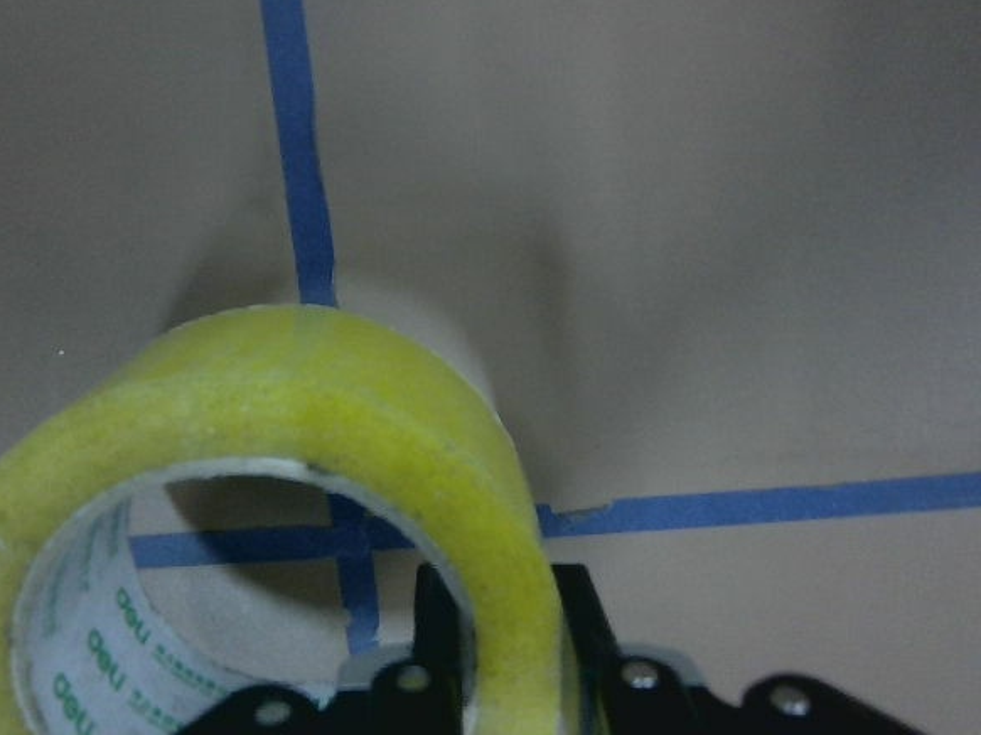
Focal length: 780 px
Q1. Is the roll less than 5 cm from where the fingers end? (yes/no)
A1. No

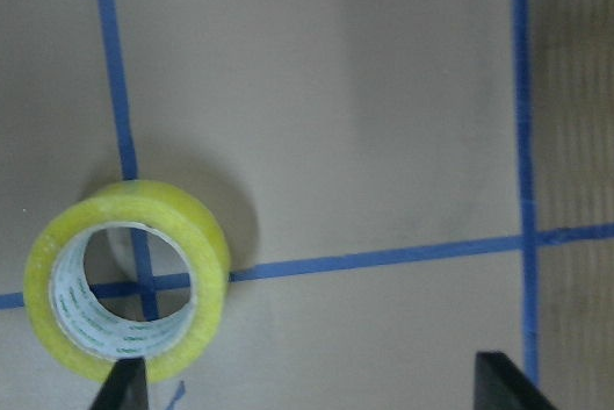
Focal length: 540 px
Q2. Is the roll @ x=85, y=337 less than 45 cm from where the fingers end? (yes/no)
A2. Yes

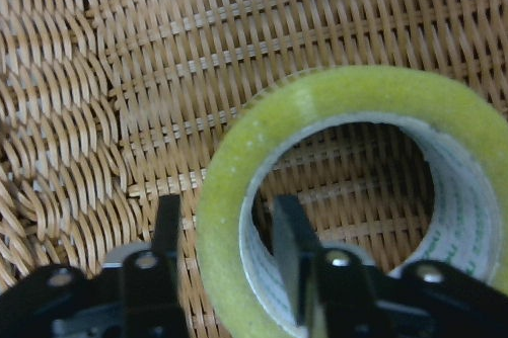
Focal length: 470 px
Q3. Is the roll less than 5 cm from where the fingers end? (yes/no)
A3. No

